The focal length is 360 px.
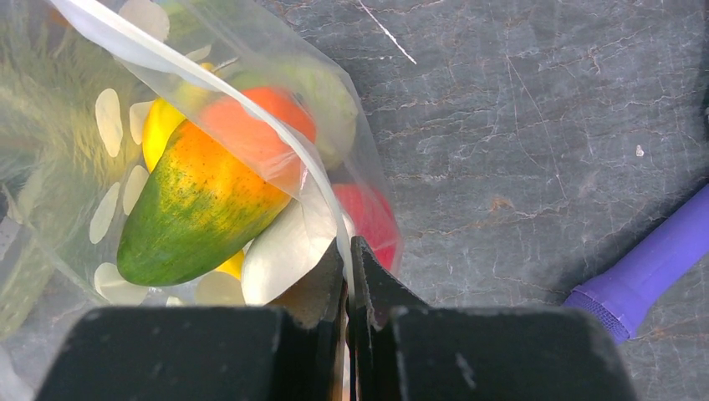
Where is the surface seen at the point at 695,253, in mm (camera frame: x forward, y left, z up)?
(269, -257, -39)

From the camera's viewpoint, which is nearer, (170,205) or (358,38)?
(170,205)

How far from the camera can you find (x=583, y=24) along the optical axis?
29.0cm

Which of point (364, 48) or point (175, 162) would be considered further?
point (364, 48)

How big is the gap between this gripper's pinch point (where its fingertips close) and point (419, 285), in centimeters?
17.5

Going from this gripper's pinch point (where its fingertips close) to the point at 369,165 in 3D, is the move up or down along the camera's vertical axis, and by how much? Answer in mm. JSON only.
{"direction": "up", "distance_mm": 46}

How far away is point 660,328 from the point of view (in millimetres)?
308

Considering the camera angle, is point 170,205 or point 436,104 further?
point 436,104

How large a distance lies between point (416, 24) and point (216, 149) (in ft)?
0.70

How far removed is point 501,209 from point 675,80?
175mm

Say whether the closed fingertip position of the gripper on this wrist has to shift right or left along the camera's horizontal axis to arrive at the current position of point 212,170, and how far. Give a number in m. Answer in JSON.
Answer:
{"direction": "left", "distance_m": 0.057}

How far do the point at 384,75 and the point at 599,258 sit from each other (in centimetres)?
23.7

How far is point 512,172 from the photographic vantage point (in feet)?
0.98

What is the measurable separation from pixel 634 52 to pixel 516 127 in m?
0.11

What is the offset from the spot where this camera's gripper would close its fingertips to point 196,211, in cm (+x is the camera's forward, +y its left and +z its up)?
(0.6, 6.6, 1.2)

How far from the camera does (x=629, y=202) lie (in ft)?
0.98

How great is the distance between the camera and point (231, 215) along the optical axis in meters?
0.16

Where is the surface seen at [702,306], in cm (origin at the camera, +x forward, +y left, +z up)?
(30.7, -29.9, -8.9)

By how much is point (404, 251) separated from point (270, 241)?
0.15m

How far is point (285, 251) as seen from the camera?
17.9 centimetres

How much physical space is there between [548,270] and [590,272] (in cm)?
3.7

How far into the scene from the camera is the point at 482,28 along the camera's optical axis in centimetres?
29.0

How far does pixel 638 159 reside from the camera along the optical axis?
29.8 centimetres

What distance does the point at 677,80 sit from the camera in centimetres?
29.3

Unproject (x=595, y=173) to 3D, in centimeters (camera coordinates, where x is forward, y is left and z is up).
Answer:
(29.8, -20.2, 2.4)
